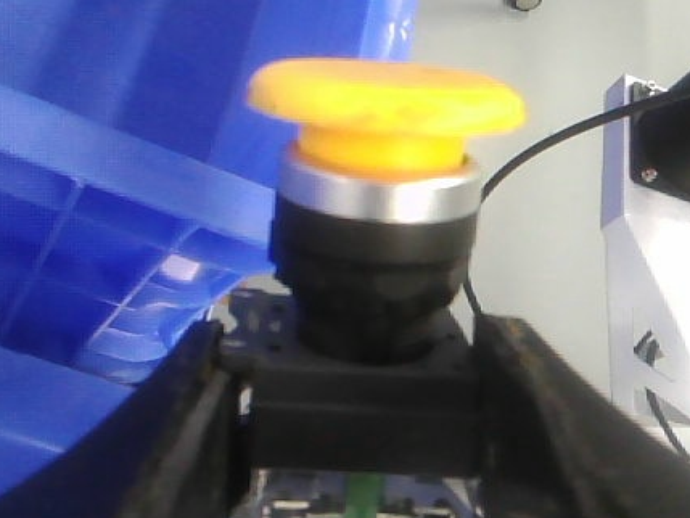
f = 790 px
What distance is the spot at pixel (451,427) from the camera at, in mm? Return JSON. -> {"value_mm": 107}
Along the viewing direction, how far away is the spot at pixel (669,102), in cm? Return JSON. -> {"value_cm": 45.1}
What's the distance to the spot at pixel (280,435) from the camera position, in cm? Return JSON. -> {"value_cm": 10.5}
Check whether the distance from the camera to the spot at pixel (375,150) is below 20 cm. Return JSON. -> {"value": true}
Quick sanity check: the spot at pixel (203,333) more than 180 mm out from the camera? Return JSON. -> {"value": false}
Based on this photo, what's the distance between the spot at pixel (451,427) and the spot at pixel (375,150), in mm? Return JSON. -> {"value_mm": 38}
